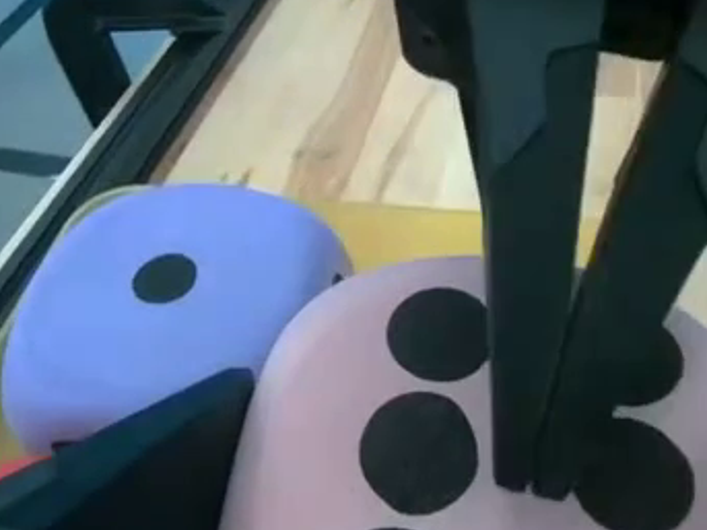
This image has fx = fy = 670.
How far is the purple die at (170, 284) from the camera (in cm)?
17.2
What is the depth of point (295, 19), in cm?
40.2
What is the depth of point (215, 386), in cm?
9.7
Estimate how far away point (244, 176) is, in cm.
32.1
